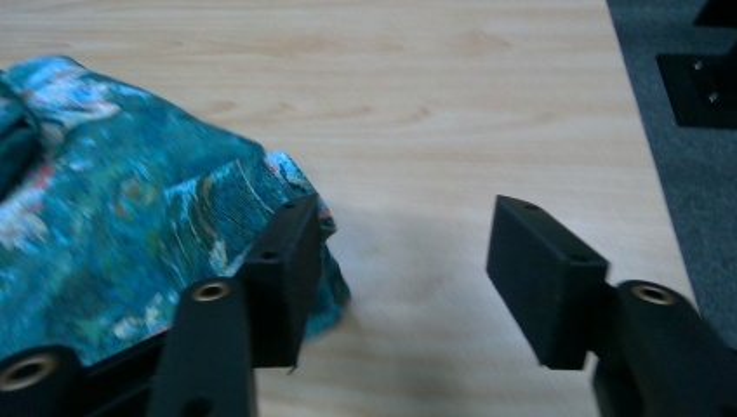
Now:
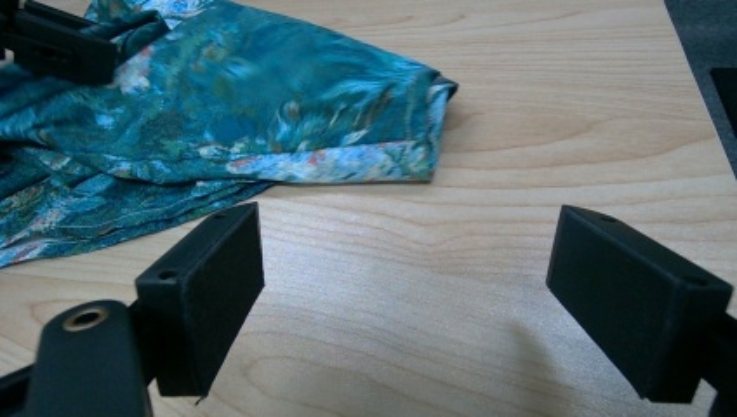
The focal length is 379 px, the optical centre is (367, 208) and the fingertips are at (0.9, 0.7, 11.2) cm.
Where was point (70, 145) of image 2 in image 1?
out of view
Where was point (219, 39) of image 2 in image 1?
[144, 171]
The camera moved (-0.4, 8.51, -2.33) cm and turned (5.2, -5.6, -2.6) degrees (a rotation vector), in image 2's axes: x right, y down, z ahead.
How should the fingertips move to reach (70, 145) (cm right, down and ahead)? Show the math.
Match in image 1: out of view, so can't triangulate
Depth: about 18.4 cm
Right of the camera: about -14.6 cm
Down from the camera: about -3.1 cm
Offset = (right, down, depth) - fingertips = (-14.6, -3.1, 18.4) - (0.9, 0.7, 11.2) = (-15.5, -3.8, 7.2) cm
Between the fingers? no
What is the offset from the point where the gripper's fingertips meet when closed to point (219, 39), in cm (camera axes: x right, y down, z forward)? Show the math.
Match in image 1: (144, 171)
Lens distortion: small
Without the rotation = (144, 171) rotated by (-5.2, 5.6, 2.6) degrees = (193, 198)
Shift in y = 198 - 39 = 159 px
Pixels from centre = 198 - 208 = -10 px
Depth = (focal length * move down - pixels from centre * move ahead) / shift = (379 * 8.51 - (-10) * (-2.33)) / 159 = (3225.29 - 23.3) / 159 = 3201.99 / 159 = 20.1 cm
Right of the camera = (x - centre x) * depth / focal length = (219 - 367) * 20.1 / 379 = -7.8 cm
Down from the camera = (y - centre y) * depth / focal length = (39 - 208) * 20.1 / 379 = -9.0 cm
Offset = (right, down, depth) - fingertips = (-7.8, -9.0, 20.1) - (0.9, 0.7, 11.2) = (-8.7, -9.7, 8.9) cm
Between the fingers? no
